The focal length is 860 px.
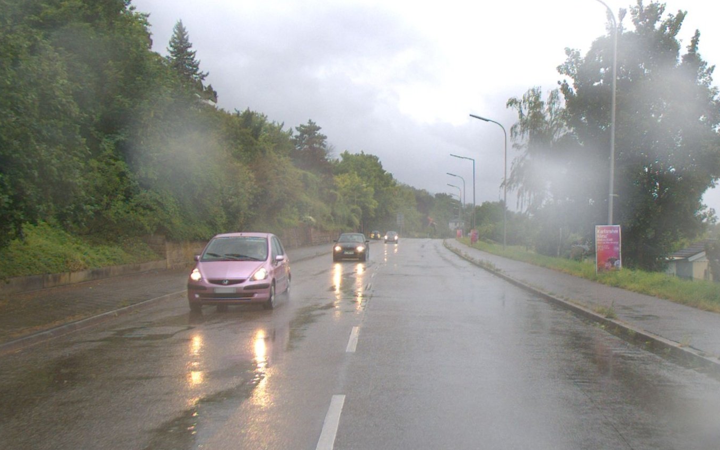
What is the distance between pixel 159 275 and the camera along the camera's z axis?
28.7 meters

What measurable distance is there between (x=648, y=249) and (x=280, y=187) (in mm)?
19768

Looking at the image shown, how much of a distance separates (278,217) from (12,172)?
39695 mm

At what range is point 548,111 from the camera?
77.9 meters

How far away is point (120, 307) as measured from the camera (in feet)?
55.4

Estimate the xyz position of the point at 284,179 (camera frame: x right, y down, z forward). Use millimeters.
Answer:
(-4721, -2728, 54792)

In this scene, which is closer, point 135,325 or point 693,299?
point 135,325

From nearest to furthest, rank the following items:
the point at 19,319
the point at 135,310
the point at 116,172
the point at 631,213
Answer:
the point at 19,319 < the point at 135,310 < the point at 116,172 < the point at 631,213

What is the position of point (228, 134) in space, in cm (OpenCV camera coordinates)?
(-714, -470, 4742)

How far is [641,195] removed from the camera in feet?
131

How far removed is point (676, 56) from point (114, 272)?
2835 cm

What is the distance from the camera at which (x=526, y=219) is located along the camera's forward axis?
77.5 metres

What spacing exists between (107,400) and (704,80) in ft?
136

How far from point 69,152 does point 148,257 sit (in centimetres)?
1149

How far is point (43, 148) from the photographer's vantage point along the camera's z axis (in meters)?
17.0

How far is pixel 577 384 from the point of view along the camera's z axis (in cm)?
883

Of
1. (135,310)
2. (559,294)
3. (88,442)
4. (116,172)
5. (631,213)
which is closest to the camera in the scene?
(88,442)

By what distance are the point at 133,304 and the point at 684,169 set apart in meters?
34.0

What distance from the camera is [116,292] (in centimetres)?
2096

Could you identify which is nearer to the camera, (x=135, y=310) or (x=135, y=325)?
(x=135, y=325)

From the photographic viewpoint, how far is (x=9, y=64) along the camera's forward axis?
1672 cm

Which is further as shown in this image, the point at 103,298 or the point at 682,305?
the point at 103,298

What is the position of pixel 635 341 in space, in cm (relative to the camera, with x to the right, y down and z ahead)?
(433, 175, 1320)
